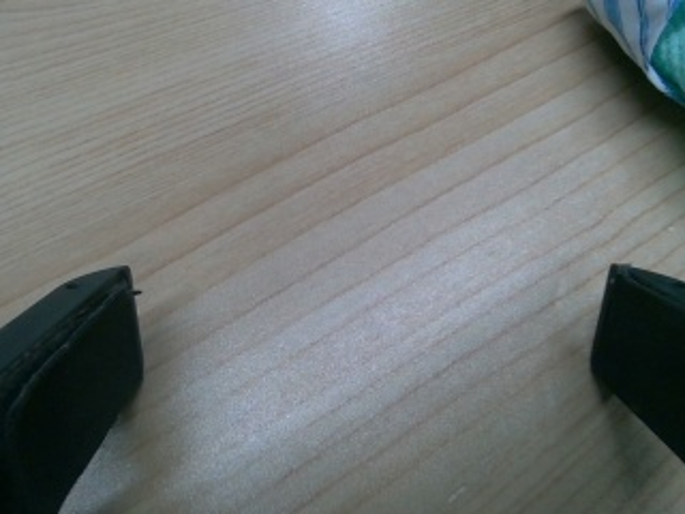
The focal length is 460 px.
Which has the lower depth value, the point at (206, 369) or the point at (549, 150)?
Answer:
point at (206, 369)
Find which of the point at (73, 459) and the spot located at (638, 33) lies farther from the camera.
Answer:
spot located at (638, 33)
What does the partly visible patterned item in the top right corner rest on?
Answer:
A wood-grain surface
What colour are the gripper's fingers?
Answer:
Black
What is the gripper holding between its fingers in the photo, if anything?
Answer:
The gripper isn't holding anything.
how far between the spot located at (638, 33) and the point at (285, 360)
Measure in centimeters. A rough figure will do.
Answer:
12
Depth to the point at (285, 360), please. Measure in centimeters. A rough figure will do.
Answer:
9
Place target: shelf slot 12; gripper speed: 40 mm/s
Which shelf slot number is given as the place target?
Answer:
Slot 12
